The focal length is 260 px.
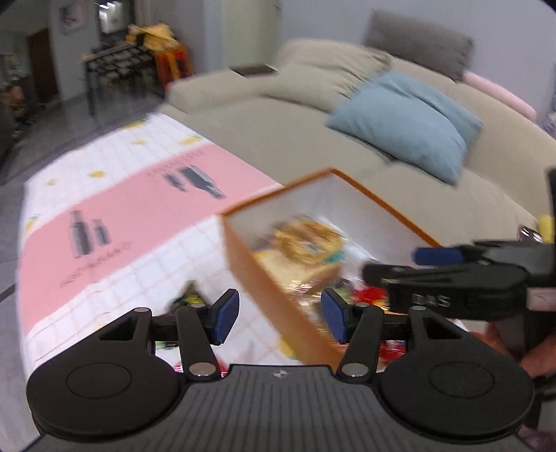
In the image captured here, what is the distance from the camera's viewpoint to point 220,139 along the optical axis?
2.412 ft

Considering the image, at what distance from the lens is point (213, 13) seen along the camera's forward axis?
1.74 meters

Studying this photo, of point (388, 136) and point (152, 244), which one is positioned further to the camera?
point (388, 136)

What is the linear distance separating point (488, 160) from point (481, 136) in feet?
0.29

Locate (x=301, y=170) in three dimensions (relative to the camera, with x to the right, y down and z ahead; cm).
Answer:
(5.4, -14.9, 61.7)

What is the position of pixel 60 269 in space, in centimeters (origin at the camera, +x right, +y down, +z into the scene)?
(-43.4, 7.4, 37.4)

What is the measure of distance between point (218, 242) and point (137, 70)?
3.56m

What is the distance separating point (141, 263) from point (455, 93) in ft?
3.67

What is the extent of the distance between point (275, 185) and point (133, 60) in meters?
3.50

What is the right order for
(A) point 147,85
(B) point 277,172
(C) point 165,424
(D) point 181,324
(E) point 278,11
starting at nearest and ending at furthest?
(C) point 165,424
(D) point 181,324
(B) point 277,172
(E) point 278,11
(A) point 147,85

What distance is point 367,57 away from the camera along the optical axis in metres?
0.82

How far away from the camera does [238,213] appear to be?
35.0 centimetres

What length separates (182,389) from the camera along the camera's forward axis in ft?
0.17

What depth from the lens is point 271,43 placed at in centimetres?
234.7

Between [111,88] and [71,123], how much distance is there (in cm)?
129.2

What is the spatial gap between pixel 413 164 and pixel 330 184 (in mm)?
364

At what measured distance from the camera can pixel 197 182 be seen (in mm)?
573

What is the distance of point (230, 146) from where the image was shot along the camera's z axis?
702mm

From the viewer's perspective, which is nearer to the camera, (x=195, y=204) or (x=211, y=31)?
(x=195, y=204)

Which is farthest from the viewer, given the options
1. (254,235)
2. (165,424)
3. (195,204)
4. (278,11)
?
(278,11)

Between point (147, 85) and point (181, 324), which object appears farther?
point (147, 85)

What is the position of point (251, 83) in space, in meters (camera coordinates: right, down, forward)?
(-0.130, -0.683, 1.054)

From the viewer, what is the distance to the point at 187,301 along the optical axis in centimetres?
31.7
